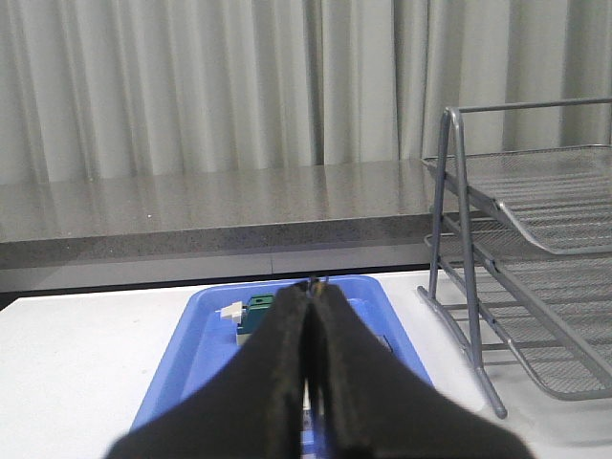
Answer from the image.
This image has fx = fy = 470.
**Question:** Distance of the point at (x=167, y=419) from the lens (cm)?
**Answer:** 6.6 centimeters

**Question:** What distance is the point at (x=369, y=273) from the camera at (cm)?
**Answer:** 77.4 centimeters

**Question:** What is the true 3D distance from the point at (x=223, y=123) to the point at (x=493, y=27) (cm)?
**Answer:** 73.3 centimeters

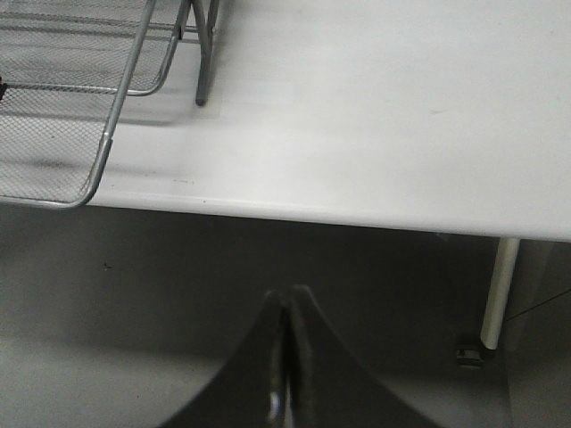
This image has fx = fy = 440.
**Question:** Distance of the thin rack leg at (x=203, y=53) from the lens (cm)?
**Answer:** 46.6 centimeters

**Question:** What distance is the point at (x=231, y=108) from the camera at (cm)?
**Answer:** 45.8 centimeters

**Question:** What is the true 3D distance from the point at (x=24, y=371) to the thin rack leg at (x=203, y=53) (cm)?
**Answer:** 99.0 centimeters

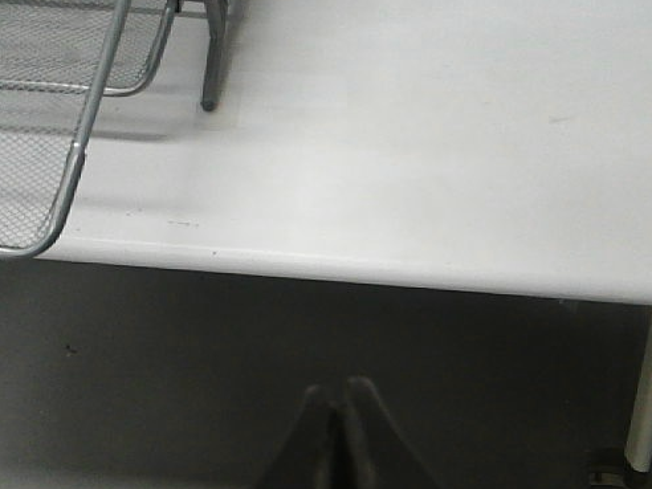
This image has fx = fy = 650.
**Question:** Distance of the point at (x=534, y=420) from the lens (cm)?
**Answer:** 108.1 centimeters

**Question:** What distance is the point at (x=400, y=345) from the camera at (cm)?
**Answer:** 115.0 centimeters

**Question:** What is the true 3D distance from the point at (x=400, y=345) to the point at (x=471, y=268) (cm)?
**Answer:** 76.5 centimeters

